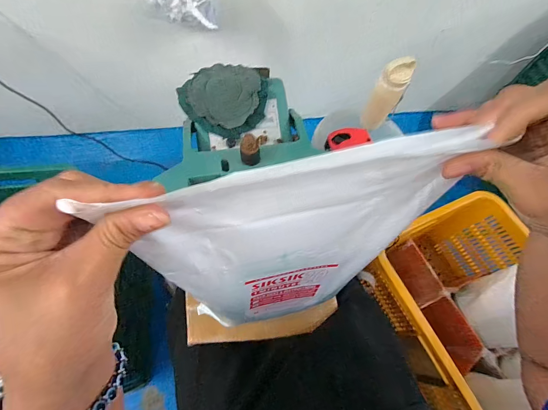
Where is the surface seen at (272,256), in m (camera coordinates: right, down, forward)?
(-0.001, 0.044, 0.236)

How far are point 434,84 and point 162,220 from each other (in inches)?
53.62

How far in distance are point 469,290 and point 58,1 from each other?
141.4cm

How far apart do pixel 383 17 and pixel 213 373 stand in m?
1.238

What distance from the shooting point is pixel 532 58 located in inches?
42.39

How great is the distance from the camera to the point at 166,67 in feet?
3.772

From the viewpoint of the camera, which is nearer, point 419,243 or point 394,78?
point 394,78

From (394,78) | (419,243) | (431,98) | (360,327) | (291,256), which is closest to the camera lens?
(291,256)

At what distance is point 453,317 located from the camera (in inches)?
27.35

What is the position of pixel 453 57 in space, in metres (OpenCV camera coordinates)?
(0.701, -0.576, 1.097)

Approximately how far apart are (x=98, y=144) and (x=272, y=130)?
105.5 cm

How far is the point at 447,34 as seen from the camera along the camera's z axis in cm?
106.1

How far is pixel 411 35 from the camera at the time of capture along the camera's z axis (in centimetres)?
108.0

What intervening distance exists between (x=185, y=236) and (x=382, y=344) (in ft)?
1.509

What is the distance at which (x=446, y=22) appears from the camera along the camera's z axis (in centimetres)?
102.8

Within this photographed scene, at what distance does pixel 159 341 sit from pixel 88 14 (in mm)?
1094

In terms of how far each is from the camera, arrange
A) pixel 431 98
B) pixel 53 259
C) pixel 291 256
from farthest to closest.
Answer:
pixel 431 98
pixel 291 256
pixel 53 259

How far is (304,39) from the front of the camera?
1.135 m

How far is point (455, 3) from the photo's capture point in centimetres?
98.1

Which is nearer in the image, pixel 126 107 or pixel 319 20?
pixel 319 20

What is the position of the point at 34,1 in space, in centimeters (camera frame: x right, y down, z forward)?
(-70.5, -59.9, 82.6)

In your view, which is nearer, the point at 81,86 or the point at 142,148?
the point at 81,86

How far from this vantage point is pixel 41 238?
12.8cm
